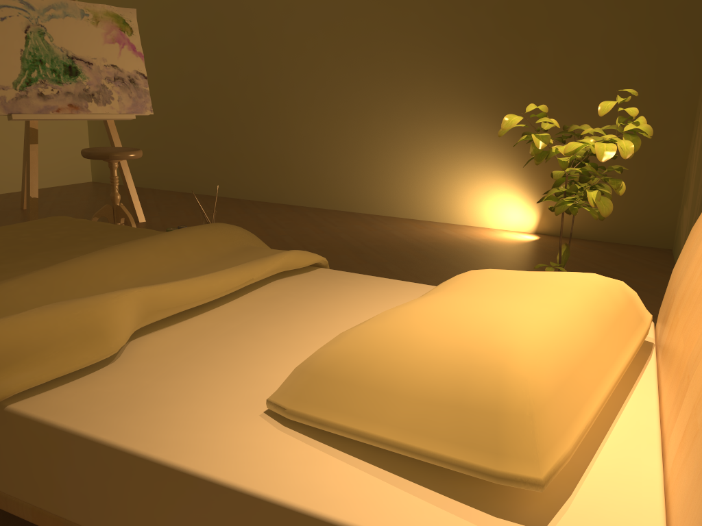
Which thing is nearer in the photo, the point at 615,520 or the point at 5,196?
the point at 615,520

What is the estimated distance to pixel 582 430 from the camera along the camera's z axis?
0.87 m

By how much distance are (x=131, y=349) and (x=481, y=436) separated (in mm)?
771

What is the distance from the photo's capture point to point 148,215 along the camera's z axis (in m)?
4.54

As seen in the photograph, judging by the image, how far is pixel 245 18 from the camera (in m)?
4.96

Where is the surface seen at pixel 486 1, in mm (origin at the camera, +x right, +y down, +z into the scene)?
(926, -1793, 4157)

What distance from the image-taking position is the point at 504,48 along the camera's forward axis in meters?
4.18

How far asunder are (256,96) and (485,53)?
6.31 feet

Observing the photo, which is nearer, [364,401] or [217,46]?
[364,401]

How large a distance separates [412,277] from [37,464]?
7.70 ft

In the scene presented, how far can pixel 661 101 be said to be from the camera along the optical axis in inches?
152

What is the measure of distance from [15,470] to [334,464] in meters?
0.58

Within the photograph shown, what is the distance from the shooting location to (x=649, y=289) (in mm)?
3125

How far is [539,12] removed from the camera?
13.2 ft

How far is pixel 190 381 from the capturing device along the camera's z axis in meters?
1.13

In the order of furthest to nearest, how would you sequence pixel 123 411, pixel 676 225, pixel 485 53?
pixel 485 53, pixel 676 225, pixel 123 411

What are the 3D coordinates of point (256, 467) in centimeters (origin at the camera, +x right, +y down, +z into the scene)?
(-14, 29, 87)

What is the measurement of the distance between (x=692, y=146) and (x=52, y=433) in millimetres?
3900

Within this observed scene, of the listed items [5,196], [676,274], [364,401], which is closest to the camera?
[364,401]

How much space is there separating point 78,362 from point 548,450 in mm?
816

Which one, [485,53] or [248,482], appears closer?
[248,482]

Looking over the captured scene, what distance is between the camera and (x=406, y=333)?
100 cm

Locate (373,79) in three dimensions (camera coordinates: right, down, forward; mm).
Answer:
(169, -1398, 4618)
